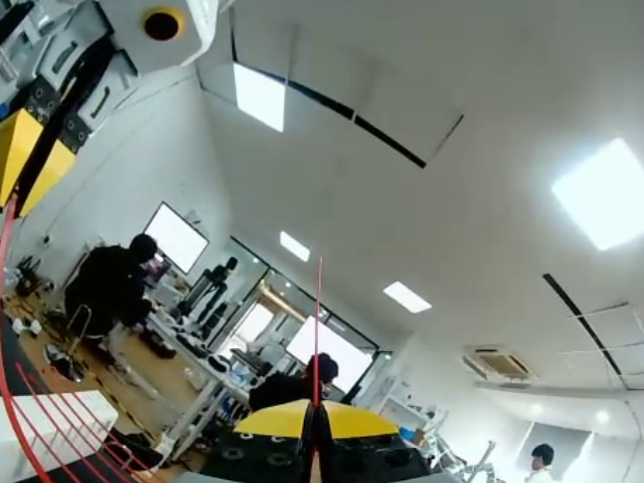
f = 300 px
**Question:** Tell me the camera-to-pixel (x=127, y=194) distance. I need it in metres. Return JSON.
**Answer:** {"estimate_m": 2.73}

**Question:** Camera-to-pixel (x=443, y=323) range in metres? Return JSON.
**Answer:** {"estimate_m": 3.64}

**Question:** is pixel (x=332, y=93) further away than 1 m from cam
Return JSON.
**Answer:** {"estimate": true}

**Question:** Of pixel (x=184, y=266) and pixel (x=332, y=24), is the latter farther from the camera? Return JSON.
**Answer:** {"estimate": false}

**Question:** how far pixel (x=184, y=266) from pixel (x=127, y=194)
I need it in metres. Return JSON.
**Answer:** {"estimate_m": 1.29}

